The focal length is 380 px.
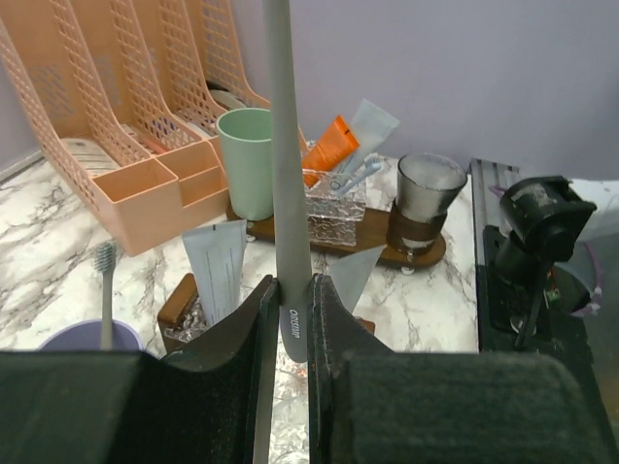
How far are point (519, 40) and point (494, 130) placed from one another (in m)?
0.15

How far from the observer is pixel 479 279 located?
0.51 metres

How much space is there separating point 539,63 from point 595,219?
12.87 inches

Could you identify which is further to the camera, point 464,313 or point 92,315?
point 464,313

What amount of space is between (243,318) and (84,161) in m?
0.60

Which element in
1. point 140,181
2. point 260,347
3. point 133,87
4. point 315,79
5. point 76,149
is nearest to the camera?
point 260,347

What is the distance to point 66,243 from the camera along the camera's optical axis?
49.5 centimetres

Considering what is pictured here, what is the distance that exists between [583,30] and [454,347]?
0.52m

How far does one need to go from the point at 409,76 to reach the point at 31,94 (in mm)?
581

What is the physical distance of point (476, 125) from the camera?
69.9 centimetres

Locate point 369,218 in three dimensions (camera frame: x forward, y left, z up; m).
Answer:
(0.545, -0.086, 0.019)

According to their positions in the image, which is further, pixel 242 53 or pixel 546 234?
pixel 242 53

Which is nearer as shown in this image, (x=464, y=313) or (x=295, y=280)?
(x=295, y=280)

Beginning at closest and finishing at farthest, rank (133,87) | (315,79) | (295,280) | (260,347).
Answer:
(260,347), (295,280), (133,87), (315,79)

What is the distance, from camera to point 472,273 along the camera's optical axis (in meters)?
0.52

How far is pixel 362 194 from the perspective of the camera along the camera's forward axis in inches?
17.67

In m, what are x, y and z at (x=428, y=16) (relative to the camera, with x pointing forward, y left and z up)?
(0.611, -0.191, 0.347)

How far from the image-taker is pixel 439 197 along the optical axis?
423 millimetres

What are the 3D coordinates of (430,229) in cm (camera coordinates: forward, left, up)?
(46.7, -15.0, 0.3)

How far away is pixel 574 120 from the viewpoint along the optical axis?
0.65m

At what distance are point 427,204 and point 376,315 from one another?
143 mm

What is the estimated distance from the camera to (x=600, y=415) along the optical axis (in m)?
0.37

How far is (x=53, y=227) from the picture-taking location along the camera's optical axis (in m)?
0.52
